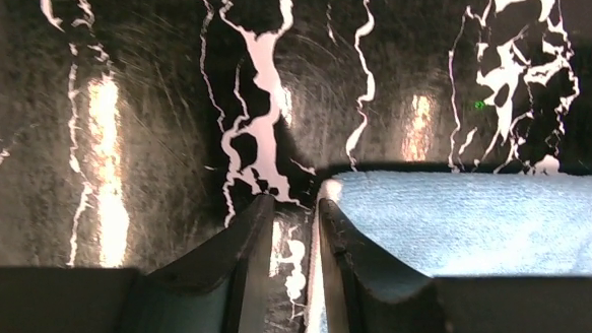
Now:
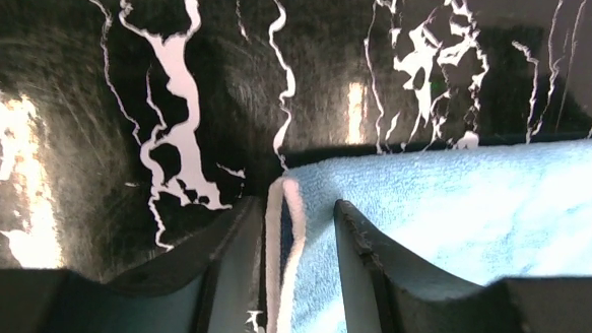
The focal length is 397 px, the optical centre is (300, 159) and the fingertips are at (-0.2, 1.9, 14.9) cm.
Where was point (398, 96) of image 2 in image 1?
[478, 111]
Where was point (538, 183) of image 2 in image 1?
out of view
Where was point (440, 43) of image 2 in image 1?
[529, 60]
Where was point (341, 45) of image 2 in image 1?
[425, 54]
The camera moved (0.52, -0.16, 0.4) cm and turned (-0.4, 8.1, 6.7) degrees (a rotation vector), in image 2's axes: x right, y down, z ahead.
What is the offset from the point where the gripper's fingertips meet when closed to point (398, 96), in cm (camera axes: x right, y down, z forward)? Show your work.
In image 1: (478, 111)
Lens distortion: small
With the camera's turn undone = (478, 111) rotated by (0.4, -8.1, -6.7) degrees = (408, 94)
Shift in x = 408 − 398 = 10 px
Pixels from centre = 408 − 300 = 108 px
Depth = (focal length × move right − pixels from centre × move ahead) / shift = (397 × 0.52 − 108 × 0.4) / 10 = (206.44 − 43.2) / 10 = 163.24 / 10 = 16.3 cm
Right of the camera = (x − centre x) × depth / focal length = (398 − 300) × 16.3 / 397 = 4.0 cm
Down from the camera = (y − centre y) × depth / focal length = (96 − 159) × 16.3 / 397 = -2.6 cm
From the fingertips = (right, down, depth) − fingertips = (4.0, -2.6, 16.3) − (-0.2, 1.9, 14.9) = (4.2, -4.5, 1.4) cm
Between the fingers? no
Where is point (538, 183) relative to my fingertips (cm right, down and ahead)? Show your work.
In image 1: out of view, so can't triangulate
Estimated depth ≈ 20.1 cm
Right of the camera ≈ 12.2 cm
Down from the camera ≈ 1.2 cm
From the fingertips = (right, down, depth) − fingertips = (12.2, 1.2, 20.1) − (-0.2, 1.9, 14.9) = (12.4, -0.7, 5.2) cm
Between the fingers? no
